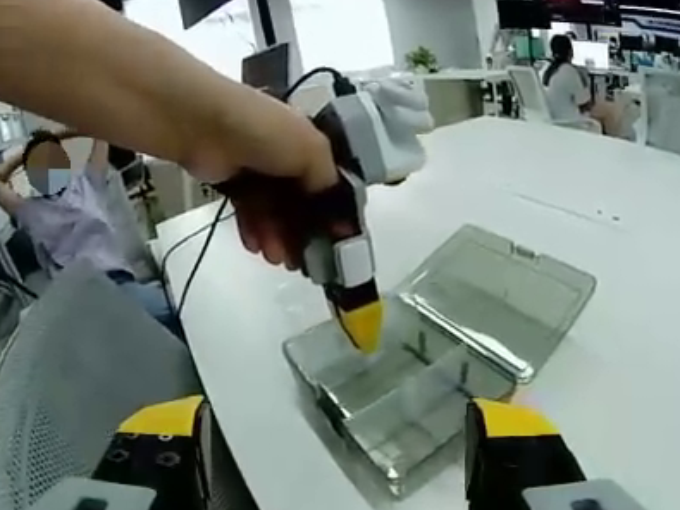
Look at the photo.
The depth of pixel (x=527, y=259) is 31.6cm.
As for pixel (x=560, y=248) and pixel (x=179, y=407), the farther away is pixel (x=560, y=248).
Pixel (x=550, y=247) has a depth from the camera of 43.9cm.
